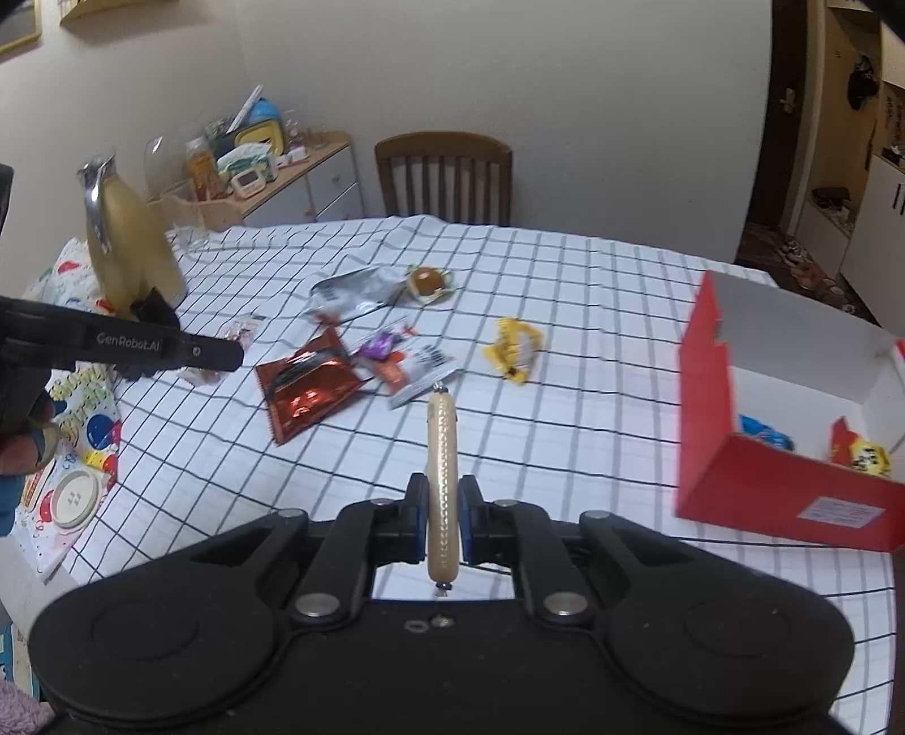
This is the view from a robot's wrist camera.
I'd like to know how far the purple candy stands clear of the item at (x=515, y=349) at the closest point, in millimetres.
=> 91 millimetres
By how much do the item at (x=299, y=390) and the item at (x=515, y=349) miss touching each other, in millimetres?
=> 130 millimetres
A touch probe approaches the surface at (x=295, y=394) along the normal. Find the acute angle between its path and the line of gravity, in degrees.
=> 47 deg
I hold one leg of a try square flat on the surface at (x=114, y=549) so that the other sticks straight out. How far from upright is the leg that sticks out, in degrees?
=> 0 deg
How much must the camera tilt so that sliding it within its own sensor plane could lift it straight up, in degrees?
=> 44 deg
